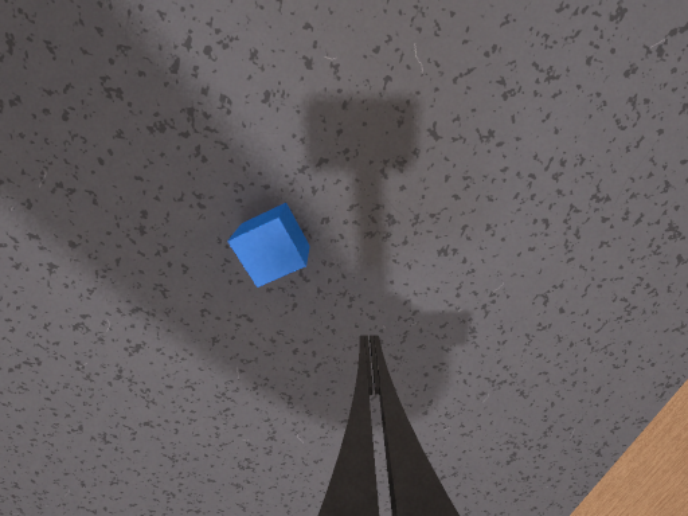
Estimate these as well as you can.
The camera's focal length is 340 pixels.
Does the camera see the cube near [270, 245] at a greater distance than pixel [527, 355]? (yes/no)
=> No.
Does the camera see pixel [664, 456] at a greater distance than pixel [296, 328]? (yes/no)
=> Yes.
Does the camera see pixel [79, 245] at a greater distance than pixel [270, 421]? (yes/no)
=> No.
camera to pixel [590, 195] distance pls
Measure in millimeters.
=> 199 millimetres.
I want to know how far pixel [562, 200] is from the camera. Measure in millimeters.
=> 200 millimetres.
